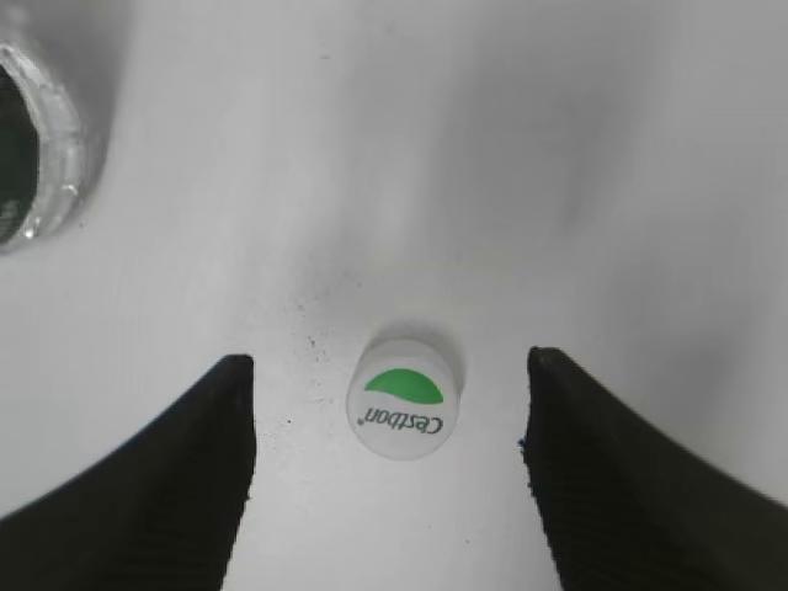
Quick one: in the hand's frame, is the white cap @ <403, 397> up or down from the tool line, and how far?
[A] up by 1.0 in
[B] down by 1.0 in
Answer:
[B] down by 1.0 in
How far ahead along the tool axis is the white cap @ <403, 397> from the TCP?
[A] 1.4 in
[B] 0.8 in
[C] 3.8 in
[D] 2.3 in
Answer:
[A] 1.4 in
